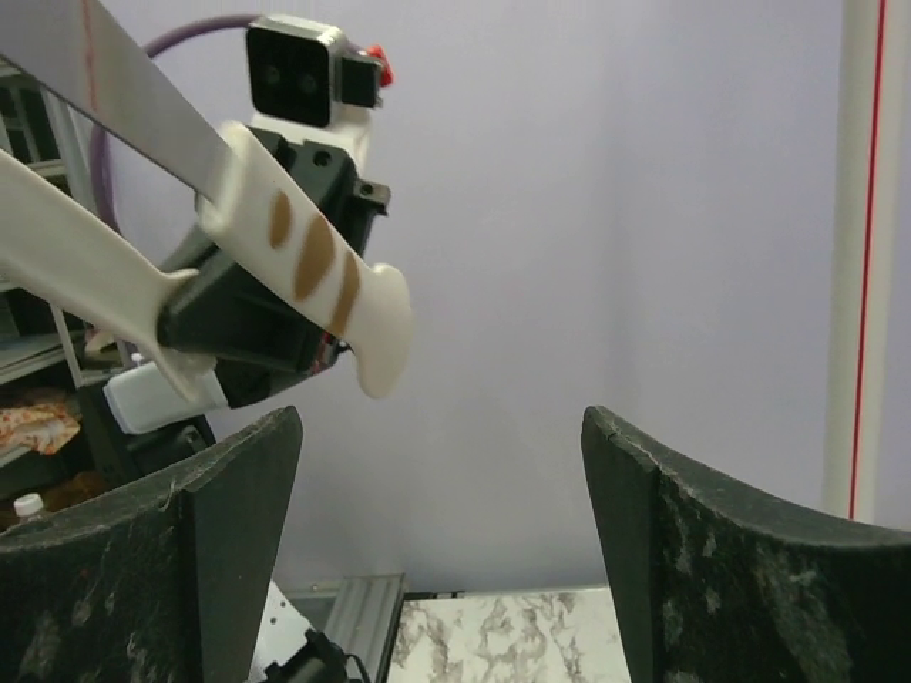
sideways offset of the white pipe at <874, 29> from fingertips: 185 mm to the right.
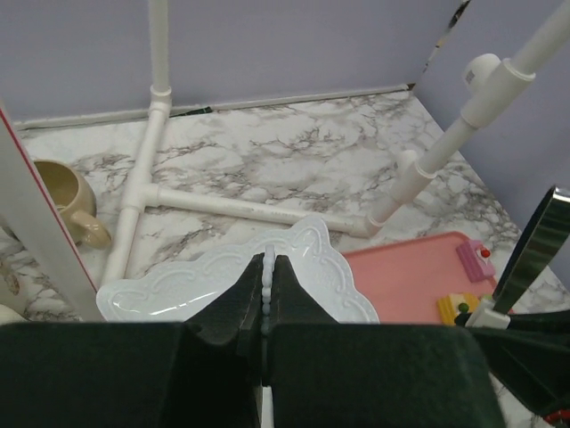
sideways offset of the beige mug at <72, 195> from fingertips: 263 mm to the left.
